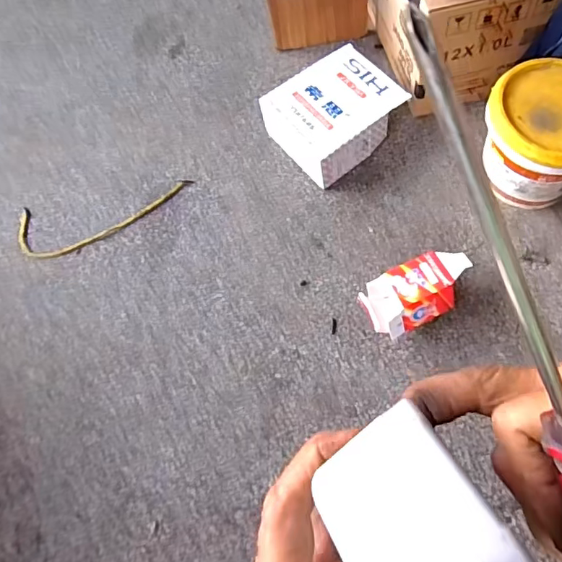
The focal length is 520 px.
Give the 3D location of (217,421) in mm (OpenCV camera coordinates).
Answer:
(-77, 175, 742)

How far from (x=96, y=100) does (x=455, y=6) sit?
0.647 metres

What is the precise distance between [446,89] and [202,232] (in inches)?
18.37

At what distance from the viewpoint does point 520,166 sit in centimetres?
67.8

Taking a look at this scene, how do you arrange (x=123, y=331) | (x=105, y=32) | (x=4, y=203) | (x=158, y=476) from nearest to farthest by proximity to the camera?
(x=158, y=476)
(x=123, y=331)
(x=4, y=203)
(x=105, y=32)

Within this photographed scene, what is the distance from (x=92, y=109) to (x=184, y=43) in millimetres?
211

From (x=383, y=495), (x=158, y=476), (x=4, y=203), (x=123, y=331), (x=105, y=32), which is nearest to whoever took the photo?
(x=383, y=495)

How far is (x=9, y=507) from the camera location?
0.746 meters

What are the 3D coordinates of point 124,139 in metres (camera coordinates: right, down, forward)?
(-0.265, -0.248, 0.920)

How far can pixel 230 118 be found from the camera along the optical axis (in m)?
0.905

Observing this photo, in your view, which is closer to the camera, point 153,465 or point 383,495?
point 383,495

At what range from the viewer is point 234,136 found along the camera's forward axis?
0.892 metres

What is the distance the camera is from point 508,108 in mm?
652

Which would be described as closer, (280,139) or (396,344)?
(396,344)

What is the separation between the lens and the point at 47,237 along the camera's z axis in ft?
2.855

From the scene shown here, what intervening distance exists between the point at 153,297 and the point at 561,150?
60.8 cm

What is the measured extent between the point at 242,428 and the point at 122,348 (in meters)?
0.206

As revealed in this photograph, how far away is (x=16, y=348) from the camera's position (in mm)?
817

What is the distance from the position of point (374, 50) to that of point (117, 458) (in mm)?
776

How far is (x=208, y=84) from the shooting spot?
0.940 m

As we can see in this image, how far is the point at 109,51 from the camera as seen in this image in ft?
3.258

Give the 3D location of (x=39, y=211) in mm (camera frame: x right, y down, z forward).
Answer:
(-376, -119, 889)

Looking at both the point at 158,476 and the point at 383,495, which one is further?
the point at 158,476
